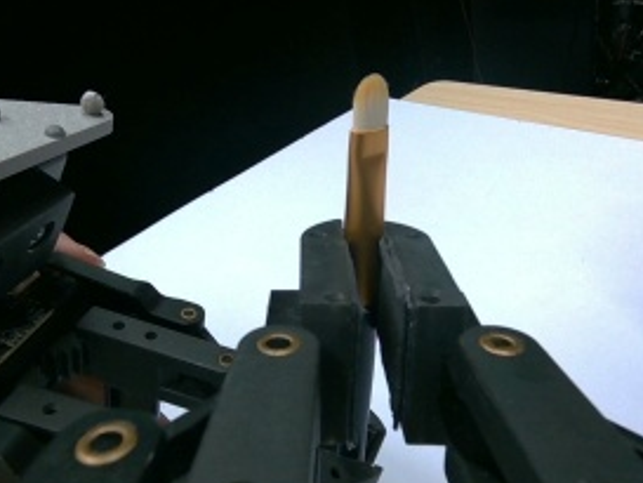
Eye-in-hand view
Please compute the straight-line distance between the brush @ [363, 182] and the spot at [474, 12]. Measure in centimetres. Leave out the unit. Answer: 158
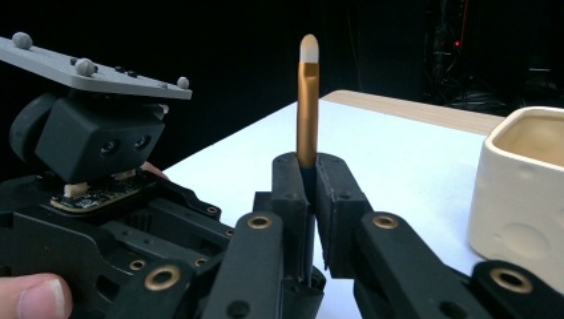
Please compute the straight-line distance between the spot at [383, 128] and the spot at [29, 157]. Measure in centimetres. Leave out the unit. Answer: 44
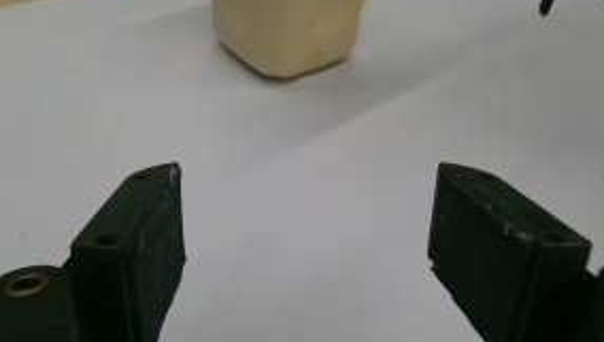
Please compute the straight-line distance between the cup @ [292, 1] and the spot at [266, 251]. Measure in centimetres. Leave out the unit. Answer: 14
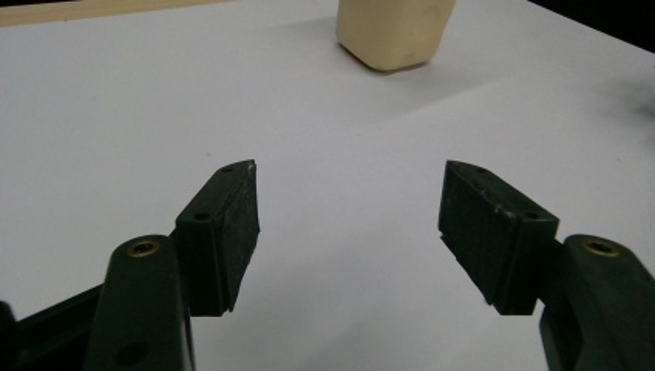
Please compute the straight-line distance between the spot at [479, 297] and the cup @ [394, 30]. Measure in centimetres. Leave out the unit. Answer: 21
